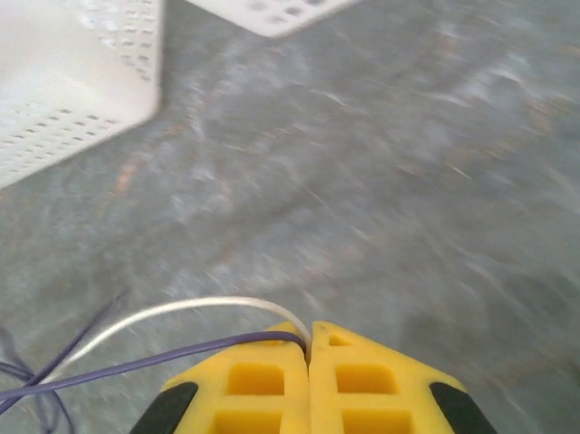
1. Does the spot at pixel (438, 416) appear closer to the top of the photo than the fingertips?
no
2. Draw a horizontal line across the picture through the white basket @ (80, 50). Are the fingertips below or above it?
below
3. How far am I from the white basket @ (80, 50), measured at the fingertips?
0.16 meters
